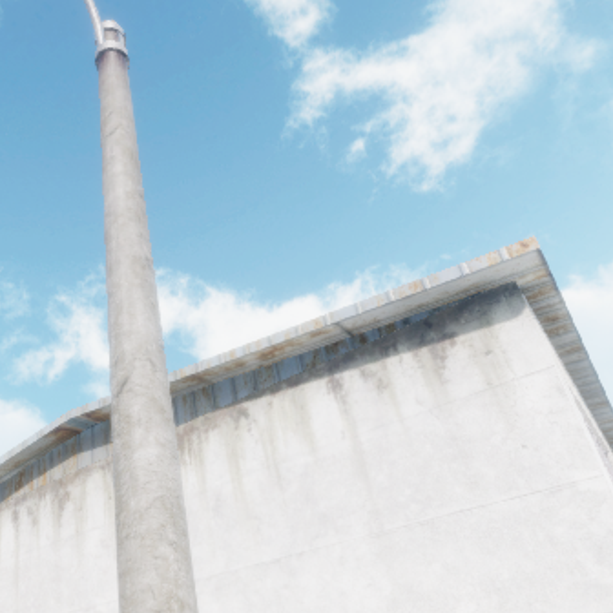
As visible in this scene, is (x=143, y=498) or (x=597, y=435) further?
(x=597, y=435)

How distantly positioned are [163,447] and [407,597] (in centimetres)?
556

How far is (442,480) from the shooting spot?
772 centimetres

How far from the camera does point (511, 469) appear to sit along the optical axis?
7401 millimetres

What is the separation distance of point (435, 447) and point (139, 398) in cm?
561

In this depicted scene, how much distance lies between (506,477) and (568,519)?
2.54 ft

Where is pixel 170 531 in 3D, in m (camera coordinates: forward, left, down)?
(2.80, 0.69, 1.17)

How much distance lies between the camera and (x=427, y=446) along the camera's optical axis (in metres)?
7.99

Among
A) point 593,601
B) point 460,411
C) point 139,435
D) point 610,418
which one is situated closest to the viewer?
point 139,435

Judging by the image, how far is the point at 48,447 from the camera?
1162 centimetres

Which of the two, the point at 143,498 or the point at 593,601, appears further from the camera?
the point at 593,601

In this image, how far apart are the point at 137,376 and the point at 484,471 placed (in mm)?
5584

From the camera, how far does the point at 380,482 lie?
318 inches

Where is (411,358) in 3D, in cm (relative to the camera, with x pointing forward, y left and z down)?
(861, -142, 82)

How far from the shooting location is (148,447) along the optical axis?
9.86ft

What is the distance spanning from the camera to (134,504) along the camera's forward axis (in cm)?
282

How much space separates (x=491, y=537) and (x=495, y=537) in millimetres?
40

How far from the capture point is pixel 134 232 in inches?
152

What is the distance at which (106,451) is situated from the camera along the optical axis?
430 inches

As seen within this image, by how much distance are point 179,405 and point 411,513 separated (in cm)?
467

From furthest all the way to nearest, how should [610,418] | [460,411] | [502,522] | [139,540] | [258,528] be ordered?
1. [610,418]
2. [258,528]
3. [460,411]
4. [502,522]
5. [139,540]

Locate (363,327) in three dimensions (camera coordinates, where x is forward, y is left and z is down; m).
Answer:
(9.02, -0.80, 0.40)

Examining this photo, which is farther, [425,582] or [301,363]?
[301,363]
